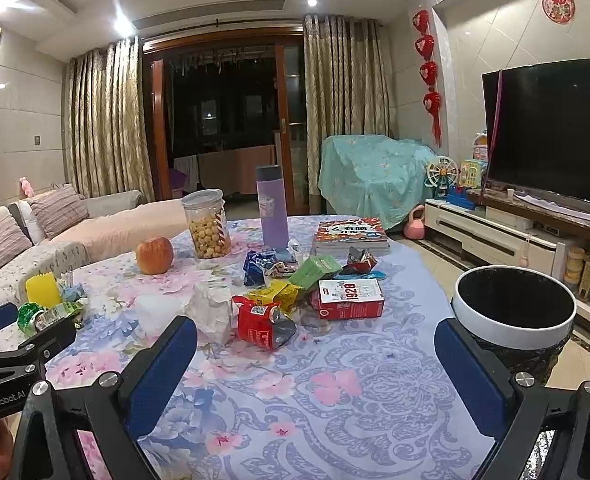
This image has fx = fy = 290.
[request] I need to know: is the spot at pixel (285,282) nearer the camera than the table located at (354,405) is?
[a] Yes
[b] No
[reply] b
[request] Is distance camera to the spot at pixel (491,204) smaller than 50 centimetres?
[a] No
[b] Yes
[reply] a
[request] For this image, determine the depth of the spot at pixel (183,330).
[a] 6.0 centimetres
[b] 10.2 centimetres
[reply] b
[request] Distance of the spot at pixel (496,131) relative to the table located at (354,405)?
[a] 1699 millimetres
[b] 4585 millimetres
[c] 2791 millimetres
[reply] a
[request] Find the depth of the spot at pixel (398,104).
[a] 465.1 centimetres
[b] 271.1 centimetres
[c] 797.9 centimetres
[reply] b
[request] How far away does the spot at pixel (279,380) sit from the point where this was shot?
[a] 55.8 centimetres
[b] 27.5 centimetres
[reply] b
